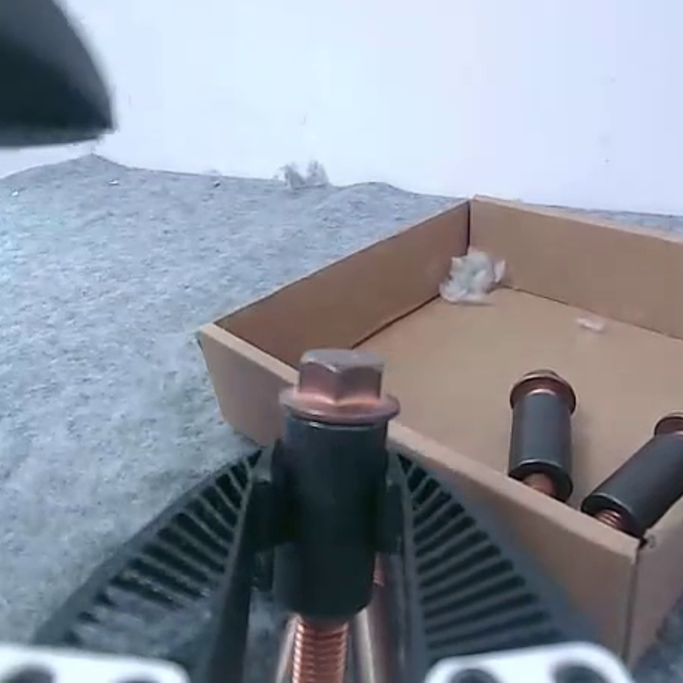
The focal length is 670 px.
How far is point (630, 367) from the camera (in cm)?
25.2
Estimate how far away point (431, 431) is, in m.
0.231
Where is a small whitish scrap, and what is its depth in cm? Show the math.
Location: (477, 273)
Edges: (451, 270), (492, 288)
Size in pixels = sqrt((492 - 451)^2 + (288 - 270)^2) = 45 px
Real size: about 2.1 cm
Distance from the camera = focal length * real size / size in pixels = 670 * 2.1 / 45 = 31.3 cm
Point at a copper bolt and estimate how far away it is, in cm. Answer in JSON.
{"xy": [339, 391], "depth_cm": 11.2}
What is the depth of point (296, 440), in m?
0.114
